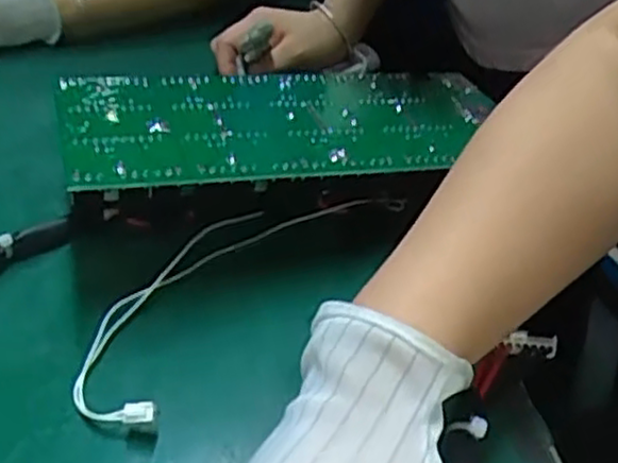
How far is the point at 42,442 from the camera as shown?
13.90 inches

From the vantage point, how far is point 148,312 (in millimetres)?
416

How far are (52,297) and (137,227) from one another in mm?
61

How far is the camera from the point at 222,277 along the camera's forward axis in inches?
17.76

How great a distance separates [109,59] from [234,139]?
300 millimetres

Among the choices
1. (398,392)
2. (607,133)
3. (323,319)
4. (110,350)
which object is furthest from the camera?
(110,350)

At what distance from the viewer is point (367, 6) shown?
2.245 ft

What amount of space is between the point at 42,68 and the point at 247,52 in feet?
0.639

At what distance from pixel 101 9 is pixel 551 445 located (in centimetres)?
57.4

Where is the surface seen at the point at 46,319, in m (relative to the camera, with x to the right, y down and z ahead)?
(-0.141, 0.047, 0.417)

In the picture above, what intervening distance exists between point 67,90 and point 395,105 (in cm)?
20.7

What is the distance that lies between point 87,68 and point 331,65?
0.716 ft

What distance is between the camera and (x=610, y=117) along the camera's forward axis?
1.101 feet

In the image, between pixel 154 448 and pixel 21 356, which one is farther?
pixel 21 356

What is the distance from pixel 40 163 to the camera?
1.785ft

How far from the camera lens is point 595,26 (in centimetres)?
36.7

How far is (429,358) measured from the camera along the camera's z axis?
268 millimetres

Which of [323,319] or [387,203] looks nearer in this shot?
[323,319]

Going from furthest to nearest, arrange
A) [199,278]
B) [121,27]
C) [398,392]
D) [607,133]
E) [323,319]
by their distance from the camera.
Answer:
1. [121,27]
2. [199,278]
3. [607,133]
4. [323,319]
5. [398,392]

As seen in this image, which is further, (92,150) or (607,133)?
(92,150)

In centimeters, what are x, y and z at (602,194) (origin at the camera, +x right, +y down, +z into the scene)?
(12.7, -1.6, 33.5)

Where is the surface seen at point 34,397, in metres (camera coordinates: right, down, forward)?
(-0.132, 0.080, 0.374)

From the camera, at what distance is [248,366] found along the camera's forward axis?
0.399 m
